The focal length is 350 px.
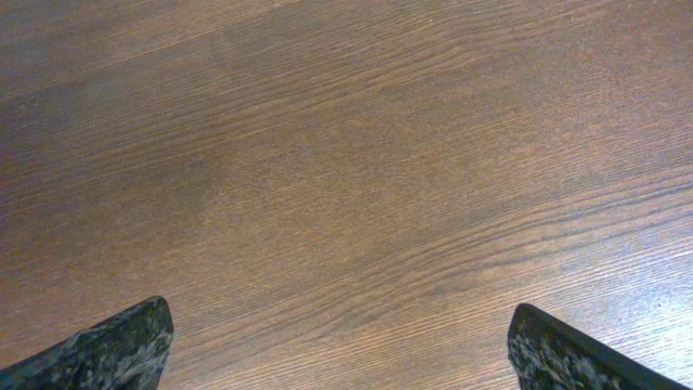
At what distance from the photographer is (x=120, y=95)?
30.9 centimetres

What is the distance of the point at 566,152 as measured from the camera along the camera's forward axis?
10.66 inches

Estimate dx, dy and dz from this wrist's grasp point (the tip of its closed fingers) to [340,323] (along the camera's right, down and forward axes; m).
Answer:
(-0.004, 0.061, 0.167)

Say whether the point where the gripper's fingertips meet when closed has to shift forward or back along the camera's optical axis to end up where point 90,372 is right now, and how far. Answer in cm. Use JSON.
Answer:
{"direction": "back", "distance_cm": 3.1}

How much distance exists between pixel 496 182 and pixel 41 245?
0.374 m

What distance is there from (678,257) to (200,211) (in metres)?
0.362

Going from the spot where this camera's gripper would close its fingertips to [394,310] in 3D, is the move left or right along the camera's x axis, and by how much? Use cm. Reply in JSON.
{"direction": "right", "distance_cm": 3.6}

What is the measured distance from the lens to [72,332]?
0.905 ft

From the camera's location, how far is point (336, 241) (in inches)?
10.73

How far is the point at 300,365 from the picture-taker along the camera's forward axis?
25.9cm

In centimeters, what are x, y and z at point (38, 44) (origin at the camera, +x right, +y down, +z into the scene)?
(-28.8, -14.0, 32.4)

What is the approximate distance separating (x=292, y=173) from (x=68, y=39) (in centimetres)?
25.2

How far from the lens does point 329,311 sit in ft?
0.866

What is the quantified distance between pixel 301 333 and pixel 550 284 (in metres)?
0.187

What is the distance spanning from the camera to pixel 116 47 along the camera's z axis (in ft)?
1.041

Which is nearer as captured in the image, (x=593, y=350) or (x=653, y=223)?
(x=593, y=350)

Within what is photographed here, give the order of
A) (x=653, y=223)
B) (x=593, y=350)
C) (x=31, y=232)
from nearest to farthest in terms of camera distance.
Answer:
(x=593, y=350)
(x=653, y=223)
(x=31, y=232)

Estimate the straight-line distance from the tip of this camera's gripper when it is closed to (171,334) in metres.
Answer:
0.047

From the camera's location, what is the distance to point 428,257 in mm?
265

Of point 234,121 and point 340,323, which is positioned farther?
point 234,121

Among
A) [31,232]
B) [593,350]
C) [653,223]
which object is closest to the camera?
[593,350]

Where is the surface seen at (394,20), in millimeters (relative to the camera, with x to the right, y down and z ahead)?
(41, -151, 301)

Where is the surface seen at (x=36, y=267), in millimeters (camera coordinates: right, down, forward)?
(-257, 59, 287)

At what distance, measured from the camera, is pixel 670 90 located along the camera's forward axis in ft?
0.894

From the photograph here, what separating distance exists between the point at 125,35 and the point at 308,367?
33.1cm

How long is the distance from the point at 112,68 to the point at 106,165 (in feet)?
0.295
